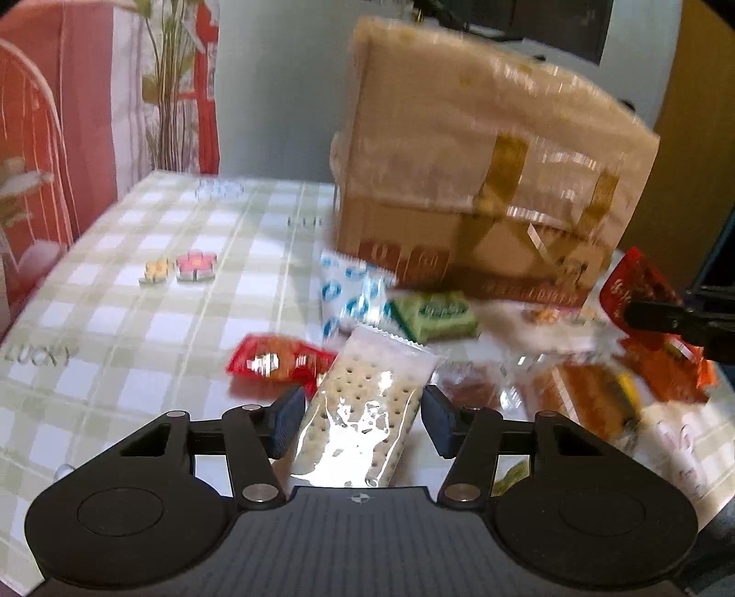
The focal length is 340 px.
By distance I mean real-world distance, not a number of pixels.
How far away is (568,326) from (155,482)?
0.372 metres

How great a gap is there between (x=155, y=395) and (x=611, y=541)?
23.9 cm

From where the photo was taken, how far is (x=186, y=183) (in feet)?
1.437

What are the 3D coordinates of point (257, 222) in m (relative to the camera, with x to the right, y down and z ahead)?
(-0.122, -0.100, 0.371)

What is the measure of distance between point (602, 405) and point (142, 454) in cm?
25.6

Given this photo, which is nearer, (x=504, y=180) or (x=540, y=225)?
(x=504, y=180)

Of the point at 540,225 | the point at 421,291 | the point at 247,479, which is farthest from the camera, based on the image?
the point at 421,291

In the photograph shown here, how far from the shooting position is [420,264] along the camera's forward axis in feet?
0.962

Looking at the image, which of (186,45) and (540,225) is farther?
(186,45)

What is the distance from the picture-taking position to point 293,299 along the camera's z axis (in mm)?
285

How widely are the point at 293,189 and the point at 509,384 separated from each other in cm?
37.2

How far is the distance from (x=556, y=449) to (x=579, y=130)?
0.828 ft

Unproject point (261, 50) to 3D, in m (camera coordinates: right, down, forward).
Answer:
(-0.343, -0.866, 0.865)

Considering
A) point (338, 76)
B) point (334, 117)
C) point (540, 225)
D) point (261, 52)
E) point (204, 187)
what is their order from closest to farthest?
1. point (540, 225)
2. point (204, 187)
3. point (261, 52)
4. point (338, 76)
5. point (334, 117)

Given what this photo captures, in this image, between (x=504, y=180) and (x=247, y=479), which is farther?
(x=504, y=180)

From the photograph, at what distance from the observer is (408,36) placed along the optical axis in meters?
0.167

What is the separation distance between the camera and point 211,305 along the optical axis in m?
0.263

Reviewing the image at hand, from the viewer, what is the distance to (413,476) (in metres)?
0.185

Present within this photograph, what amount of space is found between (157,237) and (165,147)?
32.9cm

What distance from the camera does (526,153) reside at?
221mm

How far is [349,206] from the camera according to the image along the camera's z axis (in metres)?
0.254

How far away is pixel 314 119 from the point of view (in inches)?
48.34

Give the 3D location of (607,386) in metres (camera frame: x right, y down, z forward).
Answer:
(0.180, 0.057, 0.203)
